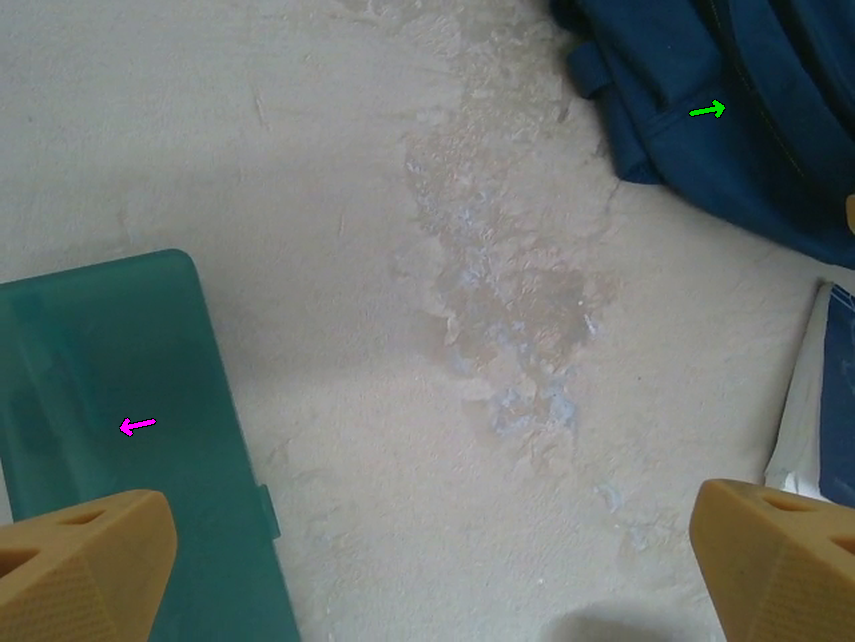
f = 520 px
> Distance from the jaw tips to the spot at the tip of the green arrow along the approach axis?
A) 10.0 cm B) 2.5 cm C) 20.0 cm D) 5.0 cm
C
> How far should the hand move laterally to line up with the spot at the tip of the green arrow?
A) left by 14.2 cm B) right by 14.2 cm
B
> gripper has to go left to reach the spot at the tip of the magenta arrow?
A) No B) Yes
B
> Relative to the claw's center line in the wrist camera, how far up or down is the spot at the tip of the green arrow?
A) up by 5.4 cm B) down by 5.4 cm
A
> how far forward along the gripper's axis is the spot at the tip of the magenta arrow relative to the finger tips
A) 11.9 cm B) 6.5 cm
B
